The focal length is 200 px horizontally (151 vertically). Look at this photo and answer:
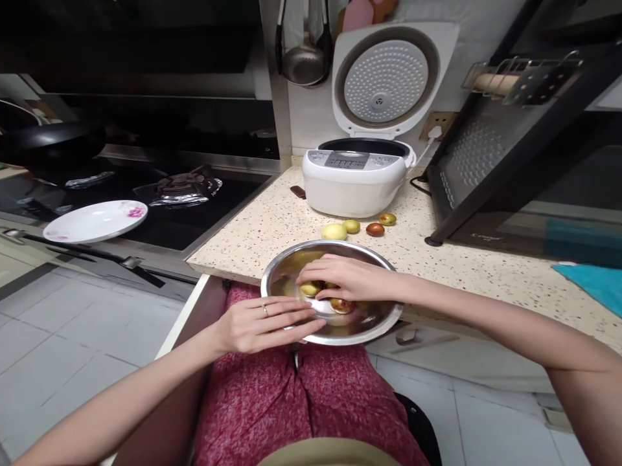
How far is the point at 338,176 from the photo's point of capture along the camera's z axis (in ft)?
1.225

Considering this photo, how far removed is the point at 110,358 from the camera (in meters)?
0.962

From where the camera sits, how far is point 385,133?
53.2 cm

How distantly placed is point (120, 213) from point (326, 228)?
1.740 ft

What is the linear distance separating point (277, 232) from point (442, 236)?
13.57 inches

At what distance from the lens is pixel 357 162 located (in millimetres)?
373

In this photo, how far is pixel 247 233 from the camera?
0.457m

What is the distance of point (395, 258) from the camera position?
40.3cm

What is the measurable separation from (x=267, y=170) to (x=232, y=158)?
0.158m

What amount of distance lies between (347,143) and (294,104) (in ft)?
0.937

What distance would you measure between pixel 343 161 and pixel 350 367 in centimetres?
53.5

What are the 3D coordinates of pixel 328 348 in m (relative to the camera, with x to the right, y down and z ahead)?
(0.035, 0.325, 0.433)

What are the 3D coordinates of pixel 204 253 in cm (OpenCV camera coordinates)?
(-21.7, 5.7, 40.9)

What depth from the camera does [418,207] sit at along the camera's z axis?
550 mm

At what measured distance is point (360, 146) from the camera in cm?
49.4

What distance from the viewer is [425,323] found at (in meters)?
0.327

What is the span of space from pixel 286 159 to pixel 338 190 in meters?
0.379

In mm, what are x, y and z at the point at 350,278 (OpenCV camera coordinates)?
(49, 76, 258)
